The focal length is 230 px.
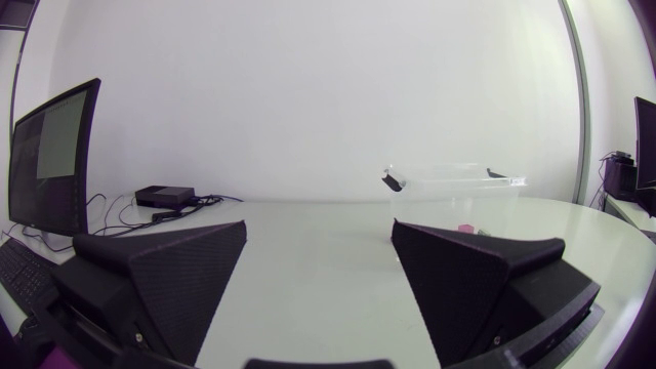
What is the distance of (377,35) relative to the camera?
2.325 ft

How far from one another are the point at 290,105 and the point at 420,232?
745 mm

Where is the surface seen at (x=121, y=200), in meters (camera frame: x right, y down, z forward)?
(-0.874, 0.148, 0.750)

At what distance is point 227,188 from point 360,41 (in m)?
0.727

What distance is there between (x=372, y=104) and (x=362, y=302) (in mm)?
624

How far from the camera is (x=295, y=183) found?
0.818 metres

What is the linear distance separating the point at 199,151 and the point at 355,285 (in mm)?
752

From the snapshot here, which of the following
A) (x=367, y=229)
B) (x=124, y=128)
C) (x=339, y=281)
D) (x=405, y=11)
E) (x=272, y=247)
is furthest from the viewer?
(x=124, y=128)

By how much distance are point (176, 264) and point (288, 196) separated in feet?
2.556

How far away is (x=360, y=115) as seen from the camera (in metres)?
0.763

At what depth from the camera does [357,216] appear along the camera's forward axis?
2.208ft

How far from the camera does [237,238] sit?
0.094m

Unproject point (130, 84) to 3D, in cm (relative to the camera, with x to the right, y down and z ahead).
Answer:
(-90.0, -39.6, 79.2)

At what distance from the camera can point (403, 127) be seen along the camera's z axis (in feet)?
2.488

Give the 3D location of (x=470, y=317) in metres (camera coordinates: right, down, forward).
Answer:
(0.044, 0.043, 0.045)

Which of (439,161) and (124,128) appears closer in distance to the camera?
(439,161)

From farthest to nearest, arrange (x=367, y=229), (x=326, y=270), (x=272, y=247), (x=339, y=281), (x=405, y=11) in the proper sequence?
(x=405, y=11), (x=367, y=229), (x=272, y=247), (x=326, y=270), (x=339, y=281)

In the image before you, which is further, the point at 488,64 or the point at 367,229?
the point at 488,64

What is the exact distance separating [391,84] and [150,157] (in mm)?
1036

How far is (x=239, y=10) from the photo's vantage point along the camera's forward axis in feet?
2.355

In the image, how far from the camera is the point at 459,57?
696 millimetres

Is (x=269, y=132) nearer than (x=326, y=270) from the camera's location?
No

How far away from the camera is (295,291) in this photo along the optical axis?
34.2 centimetres
